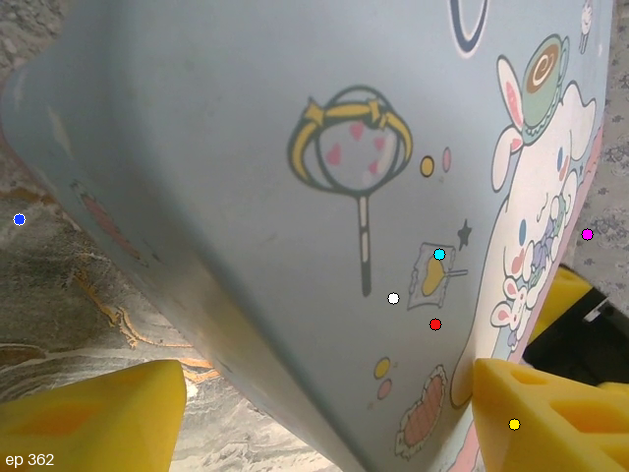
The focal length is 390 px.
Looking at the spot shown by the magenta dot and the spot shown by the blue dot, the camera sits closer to the spot shown by the blue dot.
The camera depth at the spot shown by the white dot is 60 mm.
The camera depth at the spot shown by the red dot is 71 mm.
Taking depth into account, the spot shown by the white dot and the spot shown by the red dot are 16 mm apart.
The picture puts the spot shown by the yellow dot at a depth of 71 mm.
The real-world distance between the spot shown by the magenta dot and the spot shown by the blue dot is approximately 708 mm.
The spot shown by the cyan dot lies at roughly 67 mm from the camera.
